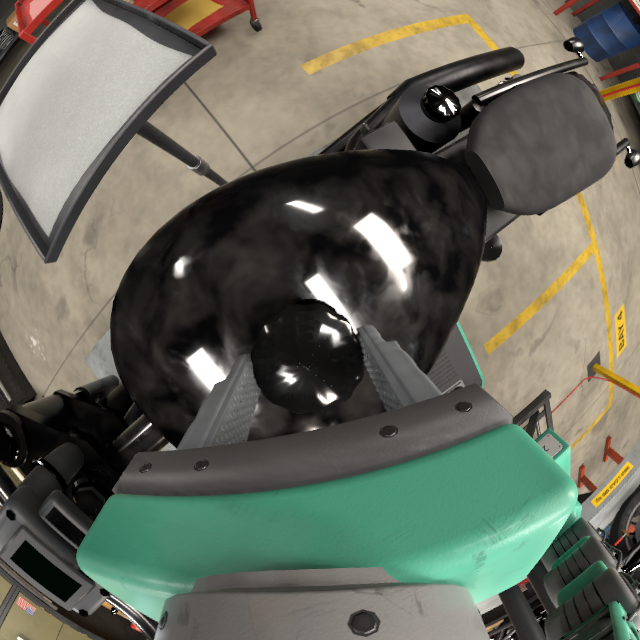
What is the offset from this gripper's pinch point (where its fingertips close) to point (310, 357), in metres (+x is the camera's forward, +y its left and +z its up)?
(-0.019, -0.003, 0.002)

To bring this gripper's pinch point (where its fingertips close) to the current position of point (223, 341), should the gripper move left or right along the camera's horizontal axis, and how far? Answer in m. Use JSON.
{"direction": "left", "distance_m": 0.071}

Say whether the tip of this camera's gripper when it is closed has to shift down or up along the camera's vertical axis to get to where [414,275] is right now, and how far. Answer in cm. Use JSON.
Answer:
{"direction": "up", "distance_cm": 6.6}

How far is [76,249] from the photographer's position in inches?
45.05

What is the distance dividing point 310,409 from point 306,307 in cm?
6.6

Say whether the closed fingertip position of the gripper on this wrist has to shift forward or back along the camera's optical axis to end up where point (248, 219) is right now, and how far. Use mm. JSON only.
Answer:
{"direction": "forward", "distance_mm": 34}

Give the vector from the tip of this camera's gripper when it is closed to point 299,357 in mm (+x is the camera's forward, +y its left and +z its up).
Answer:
(-19, 4, 2)

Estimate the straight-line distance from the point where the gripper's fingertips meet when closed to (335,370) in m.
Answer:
0.02

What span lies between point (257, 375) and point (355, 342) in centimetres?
6.4

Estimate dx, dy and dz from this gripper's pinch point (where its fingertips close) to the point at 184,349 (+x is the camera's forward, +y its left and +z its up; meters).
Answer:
(0.042, 0.110, -0.001)

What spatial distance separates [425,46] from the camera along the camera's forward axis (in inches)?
37.35

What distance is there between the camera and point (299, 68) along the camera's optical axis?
3.243 feet

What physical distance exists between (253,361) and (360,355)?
2.58 inches

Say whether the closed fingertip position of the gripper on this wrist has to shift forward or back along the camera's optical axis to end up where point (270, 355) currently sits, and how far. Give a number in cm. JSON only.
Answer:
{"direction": "back", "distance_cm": 2.0}

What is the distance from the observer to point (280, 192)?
8.86 inches

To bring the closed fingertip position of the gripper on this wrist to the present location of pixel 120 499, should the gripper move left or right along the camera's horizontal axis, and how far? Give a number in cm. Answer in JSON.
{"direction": "left", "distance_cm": 4.5}

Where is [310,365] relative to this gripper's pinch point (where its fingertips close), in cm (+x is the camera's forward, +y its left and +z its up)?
(-1.8, -0.2, -0.3)

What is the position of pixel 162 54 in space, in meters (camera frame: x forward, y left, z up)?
(0.127, 0.125, 0.211)

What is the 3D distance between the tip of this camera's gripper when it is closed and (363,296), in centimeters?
8.1

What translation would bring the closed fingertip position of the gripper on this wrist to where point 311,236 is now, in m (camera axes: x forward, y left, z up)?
(0.039, -0.001, 0.092)
